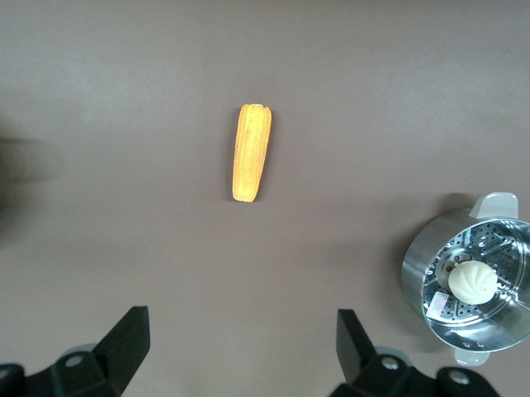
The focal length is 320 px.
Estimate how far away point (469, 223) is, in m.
0.502
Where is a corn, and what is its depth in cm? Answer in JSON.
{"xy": [254, 116], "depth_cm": 48.4}
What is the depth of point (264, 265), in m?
0.581
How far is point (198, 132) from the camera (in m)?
0.529
